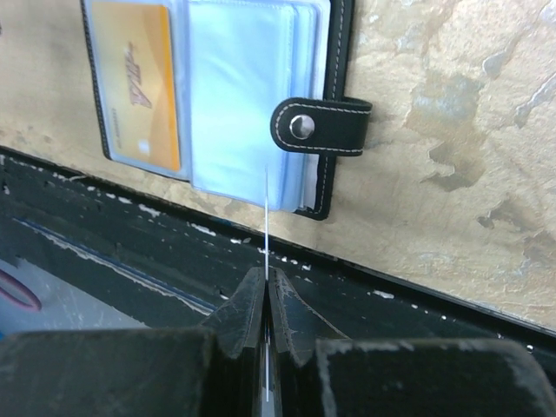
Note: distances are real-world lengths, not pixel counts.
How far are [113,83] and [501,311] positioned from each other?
0.233 m

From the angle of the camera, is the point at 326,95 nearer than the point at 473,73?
No

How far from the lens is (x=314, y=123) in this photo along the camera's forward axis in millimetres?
147

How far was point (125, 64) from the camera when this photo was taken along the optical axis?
203mm

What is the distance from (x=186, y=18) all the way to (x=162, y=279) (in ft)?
0.581

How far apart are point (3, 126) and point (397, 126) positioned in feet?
1.020

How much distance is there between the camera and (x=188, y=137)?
7.99 inches

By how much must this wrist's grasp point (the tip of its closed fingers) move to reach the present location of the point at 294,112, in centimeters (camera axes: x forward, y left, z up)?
(-0.3, -1.0, 6.5)

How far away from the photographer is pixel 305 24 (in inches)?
6.03

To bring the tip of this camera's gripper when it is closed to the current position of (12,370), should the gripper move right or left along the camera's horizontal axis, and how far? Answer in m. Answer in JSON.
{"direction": "left", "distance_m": 0.018}

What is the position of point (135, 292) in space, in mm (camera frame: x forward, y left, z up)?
(292, 111, -65)

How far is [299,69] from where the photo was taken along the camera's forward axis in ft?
0.530

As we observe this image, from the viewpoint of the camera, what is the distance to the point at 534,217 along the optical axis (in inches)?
5.92

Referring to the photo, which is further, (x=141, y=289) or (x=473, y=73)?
(x=141, y=289)

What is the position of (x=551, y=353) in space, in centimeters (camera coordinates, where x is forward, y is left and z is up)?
(16.7, -12.2, -6.4)

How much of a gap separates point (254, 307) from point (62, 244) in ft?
0.913

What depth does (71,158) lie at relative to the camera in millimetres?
277

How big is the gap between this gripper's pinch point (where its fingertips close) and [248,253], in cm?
7.9

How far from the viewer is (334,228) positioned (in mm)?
196

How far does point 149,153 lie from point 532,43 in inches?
7.45

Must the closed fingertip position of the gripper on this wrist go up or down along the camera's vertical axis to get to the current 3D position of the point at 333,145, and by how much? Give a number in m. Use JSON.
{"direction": "up", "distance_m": 0.053}

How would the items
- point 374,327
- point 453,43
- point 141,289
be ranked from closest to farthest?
point 453,43
point 374,327
point 141,289

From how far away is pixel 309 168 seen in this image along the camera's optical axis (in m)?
0.185

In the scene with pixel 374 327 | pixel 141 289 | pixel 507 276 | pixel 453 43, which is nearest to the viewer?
pixel 453 43

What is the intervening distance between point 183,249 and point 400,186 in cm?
14.8

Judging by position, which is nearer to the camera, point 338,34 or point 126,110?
point 338,34

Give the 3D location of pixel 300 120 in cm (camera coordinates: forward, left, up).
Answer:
(14.6, -0.8, 3.4)
